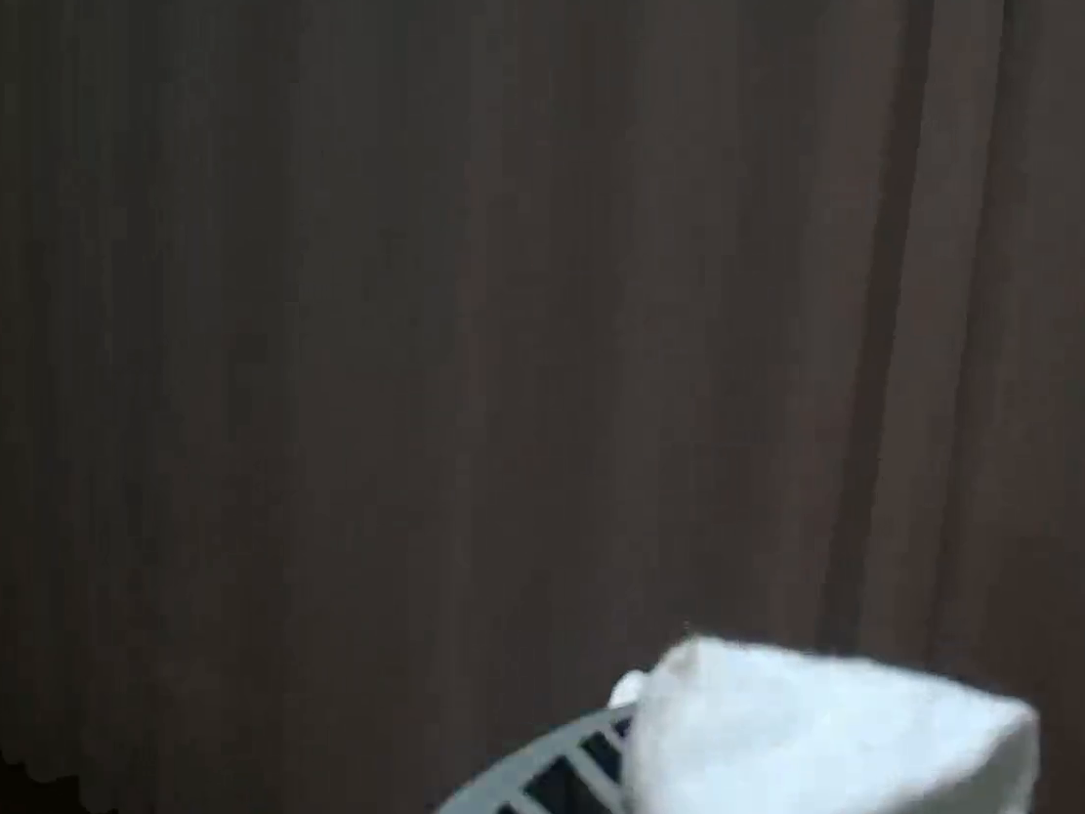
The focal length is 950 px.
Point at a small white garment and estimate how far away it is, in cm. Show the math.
Position in the image: (765, 757)
Edge pixels: (628, 789), (1038, 732)
Size in the image = √((1038 − 628)² + (789 − 732)²) = 414 px
Physical size ≈ 4.4 cm
Distance from the camera = focal length × physical size / size in the image = 950 × 4.4 / 414 = 10.1 cm
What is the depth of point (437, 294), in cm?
105.0
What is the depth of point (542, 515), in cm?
109.3
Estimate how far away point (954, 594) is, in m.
0.916
